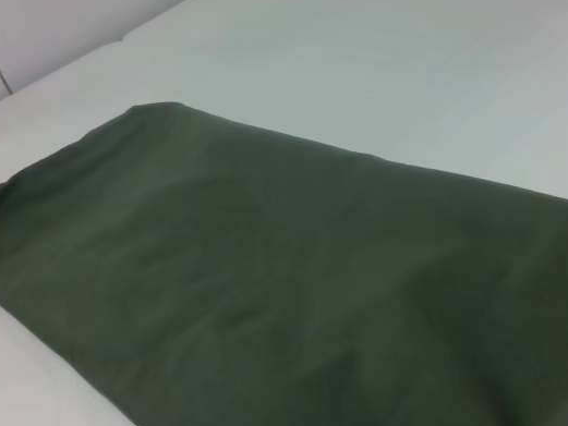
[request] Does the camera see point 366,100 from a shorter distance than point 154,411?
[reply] no
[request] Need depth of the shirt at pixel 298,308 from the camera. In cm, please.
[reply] 36.1 centimetres
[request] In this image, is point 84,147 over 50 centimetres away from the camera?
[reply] yes
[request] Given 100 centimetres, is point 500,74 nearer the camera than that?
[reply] yes
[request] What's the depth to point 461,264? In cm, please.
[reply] 35.0 centimetres
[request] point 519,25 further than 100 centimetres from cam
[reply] no
